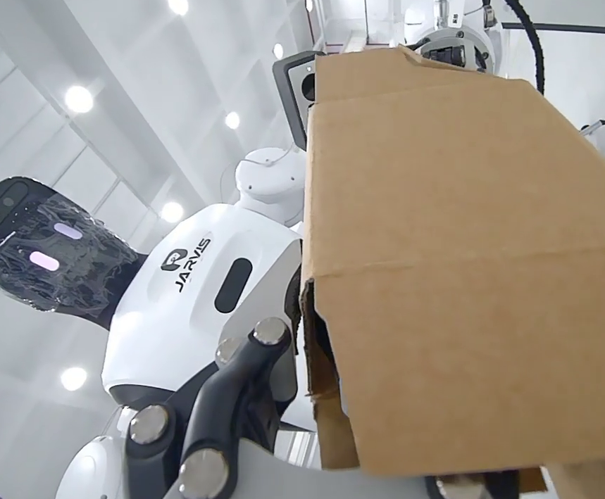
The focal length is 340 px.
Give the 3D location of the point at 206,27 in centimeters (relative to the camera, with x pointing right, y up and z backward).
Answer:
(-141.0, 320.0, -496.9)

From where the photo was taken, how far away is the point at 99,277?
1.625 ft

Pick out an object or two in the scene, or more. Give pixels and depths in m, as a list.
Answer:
- carton (481,281): 0.064 m

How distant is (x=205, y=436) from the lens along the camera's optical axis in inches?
2.64

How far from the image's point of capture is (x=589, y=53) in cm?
206.9

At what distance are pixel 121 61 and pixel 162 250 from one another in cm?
438.1

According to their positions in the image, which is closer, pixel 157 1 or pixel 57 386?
pixel 57 386

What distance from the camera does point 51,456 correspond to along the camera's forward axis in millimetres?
3710

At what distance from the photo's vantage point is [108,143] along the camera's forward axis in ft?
13.347

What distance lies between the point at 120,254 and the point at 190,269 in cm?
19.7

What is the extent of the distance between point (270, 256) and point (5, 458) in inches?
180.35

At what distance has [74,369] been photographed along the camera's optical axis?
3925mm

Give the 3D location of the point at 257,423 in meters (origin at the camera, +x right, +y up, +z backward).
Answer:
(-0.011, -0.040, -0.079)

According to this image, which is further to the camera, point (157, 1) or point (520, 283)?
point (157, 1)

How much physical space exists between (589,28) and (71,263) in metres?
1.099

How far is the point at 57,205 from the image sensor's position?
1.609 ft

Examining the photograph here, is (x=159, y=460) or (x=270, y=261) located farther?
(x=270, y=261)

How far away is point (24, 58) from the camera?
133.92 inches
